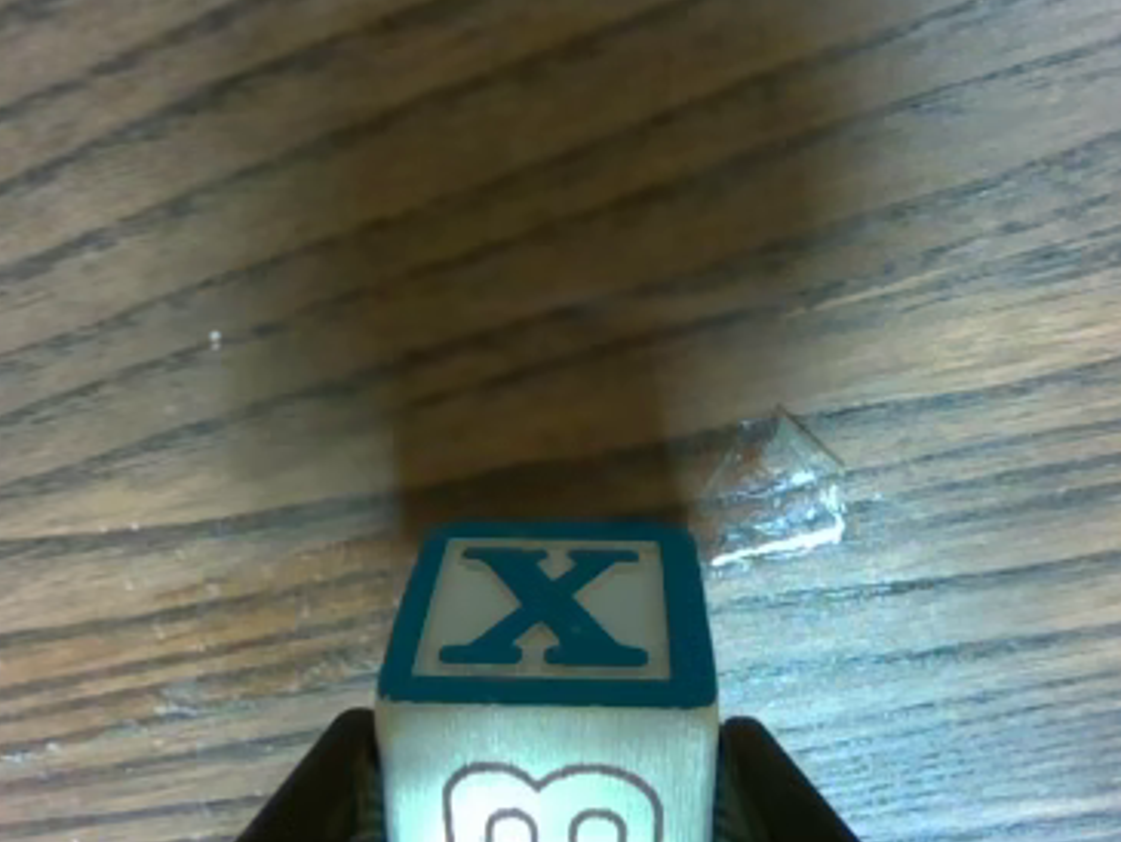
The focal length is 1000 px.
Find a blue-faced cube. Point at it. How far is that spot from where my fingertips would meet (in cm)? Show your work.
Where the fingertips would meet: at (579, 767), depth ≈ 9.5 cm
Blue-faced cube: at (545, 683), depth ≈ 8.3 cm
Forward = object depth − fingertip depth = 8.3 − 9.5 = -1.2 cm
Right of the fingertips ≈ -0.3 cm
Down from the fingertips ≈ -1.1 cm
Straight-line distance = √(forward² + right² + down²) = √((-1.2)² + (-0.3)² + (-1.1)²) = 1.7 cm
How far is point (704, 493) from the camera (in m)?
0.110
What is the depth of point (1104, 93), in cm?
9.2
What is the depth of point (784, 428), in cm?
10.6
